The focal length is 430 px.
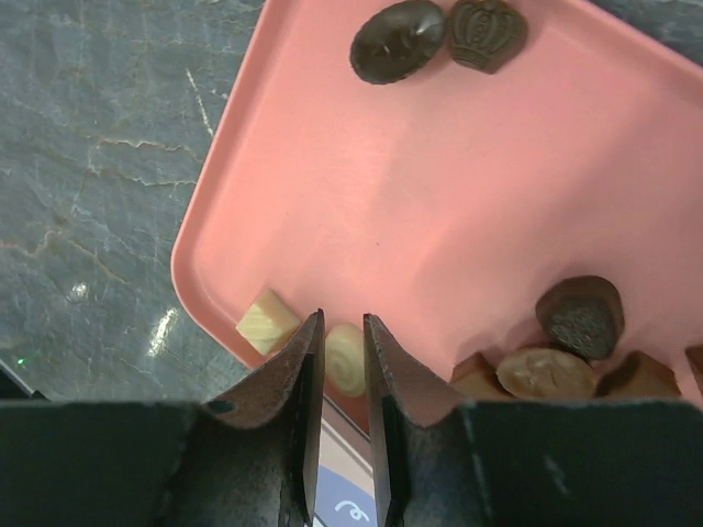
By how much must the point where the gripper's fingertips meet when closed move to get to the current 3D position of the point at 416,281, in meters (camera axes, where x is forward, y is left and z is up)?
(0.049, -0.033, 0.013)

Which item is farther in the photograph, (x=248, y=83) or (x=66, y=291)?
(x=66, y=291)

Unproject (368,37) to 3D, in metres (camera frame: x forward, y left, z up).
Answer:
(0.157, -0.007, 0.084)

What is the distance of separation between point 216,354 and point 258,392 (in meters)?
0.204

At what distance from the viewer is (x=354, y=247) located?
0.205m

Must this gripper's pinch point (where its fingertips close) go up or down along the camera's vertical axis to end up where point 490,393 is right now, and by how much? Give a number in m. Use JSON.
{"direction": "down", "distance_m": 0.034}

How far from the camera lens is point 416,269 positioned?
0.196 m

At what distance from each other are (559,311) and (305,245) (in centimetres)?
11.8

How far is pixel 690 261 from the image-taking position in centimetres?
15.2

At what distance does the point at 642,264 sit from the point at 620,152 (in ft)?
0.140

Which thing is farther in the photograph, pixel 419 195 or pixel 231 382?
pixel 231 382

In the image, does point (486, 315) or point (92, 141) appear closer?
point (486, 315)

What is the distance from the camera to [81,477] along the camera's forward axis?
31mm

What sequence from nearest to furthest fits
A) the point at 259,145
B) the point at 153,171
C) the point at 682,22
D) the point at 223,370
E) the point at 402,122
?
the point at 682,22, the point at 402,122, the point at 259,145, the point at 153,171, the point at 223,370

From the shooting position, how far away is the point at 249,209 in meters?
0.223

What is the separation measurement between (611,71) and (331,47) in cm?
10.6

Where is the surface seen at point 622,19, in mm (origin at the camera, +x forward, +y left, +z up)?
(141, -91, 81)

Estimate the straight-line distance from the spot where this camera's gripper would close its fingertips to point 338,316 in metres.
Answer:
0.073

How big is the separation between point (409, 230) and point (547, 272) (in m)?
0.060

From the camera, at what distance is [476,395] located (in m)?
0.182

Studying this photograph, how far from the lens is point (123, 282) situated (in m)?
0.289

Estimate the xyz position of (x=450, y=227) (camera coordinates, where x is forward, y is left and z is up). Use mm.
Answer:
(184, -43, 16)

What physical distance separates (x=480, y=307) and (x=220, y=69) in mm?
168

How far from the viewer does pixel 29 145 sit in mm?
286

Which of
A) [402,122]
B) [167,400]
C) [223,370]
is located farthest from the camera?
[167,400]

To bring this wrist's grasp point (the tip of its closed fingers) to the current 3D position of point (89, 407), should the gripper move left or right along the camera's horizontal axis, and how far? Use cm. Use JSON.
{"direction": "left", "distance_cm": 1.9}

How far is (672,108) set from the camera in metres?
0.140
